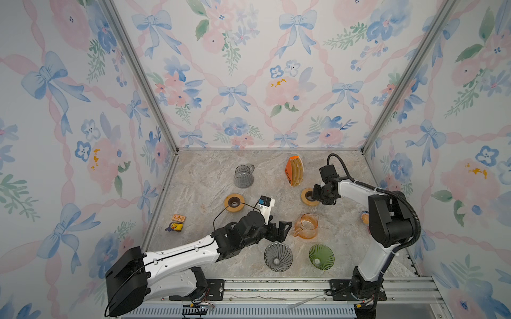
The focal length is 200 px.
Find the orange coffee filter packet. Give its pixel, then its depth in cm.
(294, 168), 104.8 cm
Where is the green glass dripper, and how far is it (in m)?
(322, 257), 0.825 m
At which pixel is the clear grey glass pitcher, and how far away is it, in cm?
(243, 178), 100.8 cm
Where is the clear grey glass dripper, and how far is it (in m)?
(278, 257), 0.818 m
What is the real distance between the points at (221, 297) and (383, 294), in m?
0.609
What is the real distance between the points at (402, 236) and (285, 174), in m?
0.668
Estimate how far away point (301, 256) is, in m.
0.840
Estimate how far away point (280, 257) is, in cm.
81.3
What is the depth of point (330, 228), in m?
0.928
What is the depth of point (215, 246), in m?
0.544
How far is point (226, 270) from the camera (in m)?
0.806
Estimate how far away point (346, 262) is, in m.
0.827
